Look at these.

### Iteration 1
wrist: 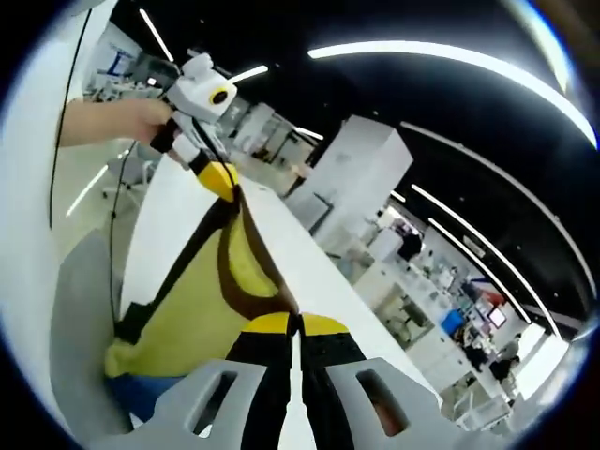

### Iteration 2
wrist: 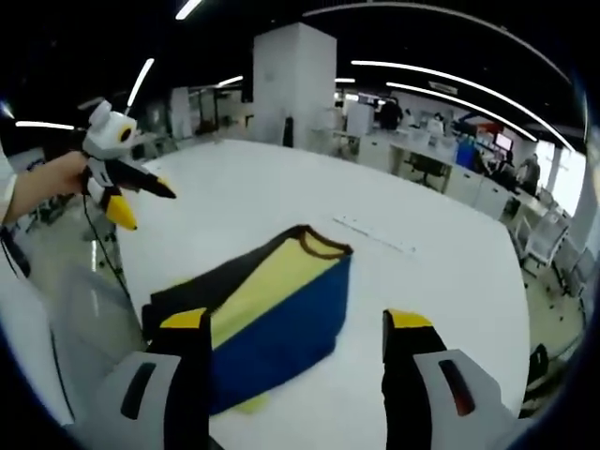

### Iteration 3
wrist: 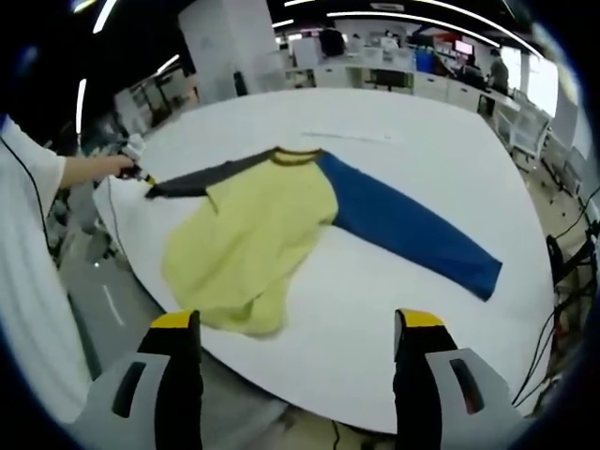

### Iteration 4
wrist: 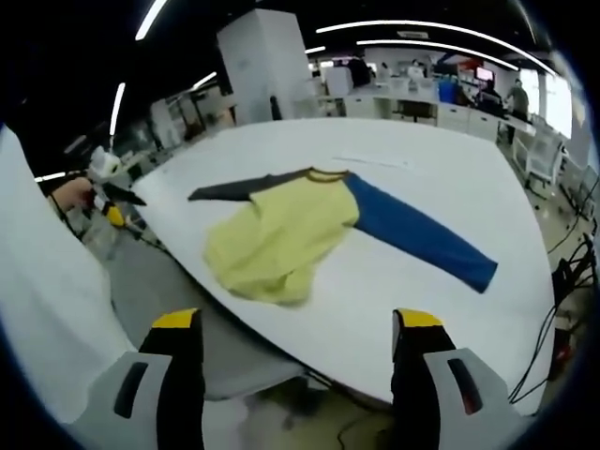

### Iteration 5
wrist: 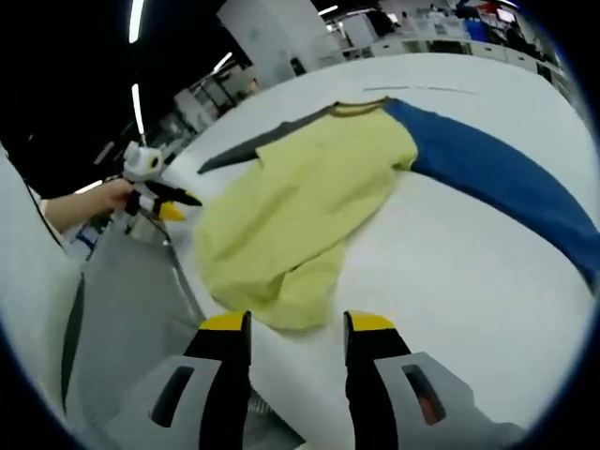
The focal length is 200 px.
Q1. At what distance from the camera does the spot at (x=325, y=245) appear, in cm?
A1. 17 centimeters

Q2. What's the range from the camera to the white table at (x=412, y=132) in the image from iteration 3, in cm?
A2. 48 centimeters

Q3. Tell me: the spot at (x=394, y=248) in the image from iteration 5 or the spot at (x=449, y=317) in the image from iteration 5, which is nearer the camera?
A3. The spot at (x=449, y=317) in the image from iteration 5

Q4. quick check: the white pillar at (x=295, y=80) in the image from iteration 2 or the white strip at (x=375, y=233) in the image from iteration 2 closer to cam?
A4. The white strip

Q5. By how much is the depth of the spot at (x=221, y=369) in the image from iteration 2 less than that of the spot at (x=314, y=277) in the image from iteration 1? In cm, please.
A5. 83 centimeters

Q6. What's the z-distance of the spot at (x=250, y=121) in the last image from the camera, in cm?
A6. 72 centimeters

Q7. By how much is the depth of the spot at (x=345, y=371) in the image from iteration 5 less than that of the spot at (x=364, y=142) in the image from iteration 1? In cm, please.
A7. 291 centimeters

